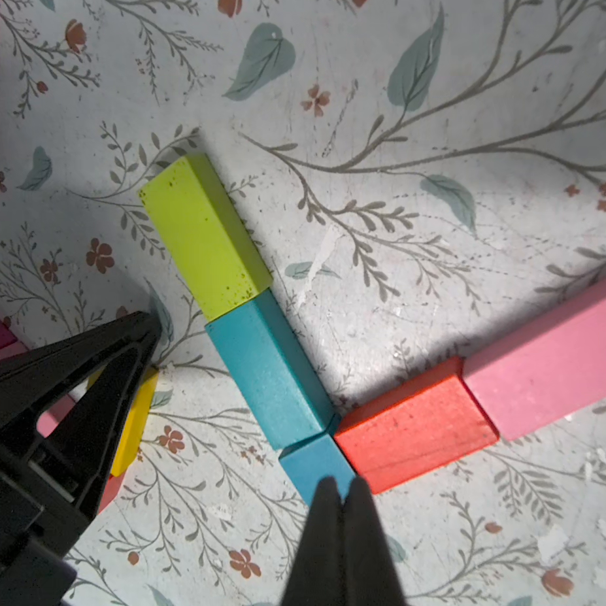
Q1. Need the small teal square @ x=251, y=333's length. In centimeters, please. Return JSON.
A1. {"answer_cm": 6.0}

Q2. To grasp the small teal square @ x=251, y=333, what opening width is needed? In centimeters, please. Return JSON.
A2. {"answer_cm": 3.2}

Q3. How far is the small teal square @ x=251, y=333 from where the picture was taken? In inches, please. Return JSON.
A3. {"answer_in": 7.2}

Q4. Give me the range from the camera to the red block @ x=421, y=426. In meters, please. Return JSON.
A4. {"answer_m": 0.169}

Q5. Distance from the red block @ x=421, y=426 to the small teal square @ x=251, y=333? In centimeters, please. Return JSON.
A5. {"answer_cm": 7.6}

